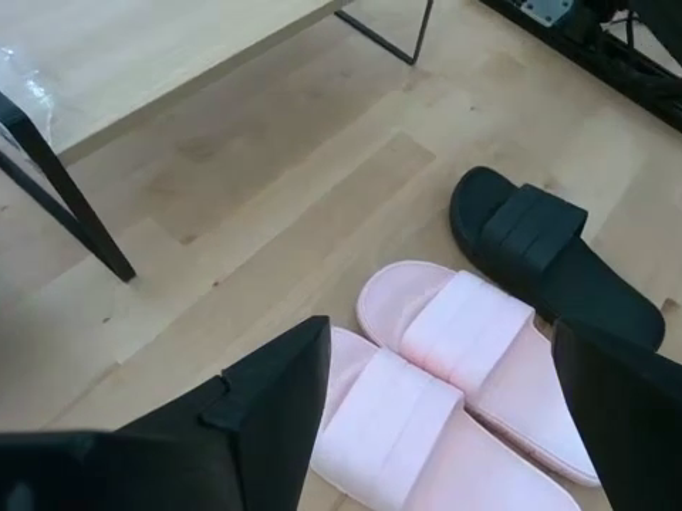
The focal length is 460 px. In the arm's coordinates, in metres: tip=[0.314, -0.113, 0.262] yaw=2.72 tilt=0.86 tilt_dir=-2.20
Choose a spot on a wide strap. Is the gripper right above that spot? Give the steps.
Wide strap: at (463, 331)
Where the gripper would land: (343, 441)
Gap right in the picture: about 0.087 m
Gap up in the picture: about 0.082 m
Picture right, in the arm's axes = (cos(yaw), sin(yaw)) = (cos(2.72), sin(2.72)) = (-0.912, 0.409)
Picture up, in the arm's axes = (-sin(yaw), cos(yaw)) = (-0.409, -0.912)
Move = gap right * picture right + gap up * picture up = 0.087 * (-0.912, 0.409) + 0.082 * (-0.409, -0.912) = (-0.113, -0.039) m
Goal = tip + move = (0.314, -0.113) + (-0.113, -0.039) = (0.201, -0.152) m
Distance to move = sqrt((-0.113)^2 + (-0.039)^2) = 0.120 m
Lined up (within 0.02 m)? 0.120 >= 0.02, so no
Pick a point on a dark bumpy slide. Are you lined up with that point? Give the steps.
Dark bumpy slide: at (517, 226)
Where the gripper would land: (343, 441)
Gap right in the picture: about 0.143 m
Gap up in the picture: about 0.184 m
Picture right, in the arm's axes = (cos(yaw), sin(yaw)) = (cos(2.72), sin(2.72)) = (-0.912, 0.409)
Picture up, in the arm's axes = (-sin(yaw), cos(yaw)) = (-0.409, -0.912)
Move = gap right * picture right + gap up * picture up = 0.143 * (-0.912, 0.409) + 0.184 * (-0.409, -0.912) = (-0.206, -0.109) m
Goal = tip + move = (0.314, -0.113) + (-0.206, -0.109) = (0.108, -0.222) m
Distance to move = sqrt((-0.206)^2 + (-0.109)^2) = 0.233 m
Lined up (within 0.02 m)? 0.233 >= 0.02, so no
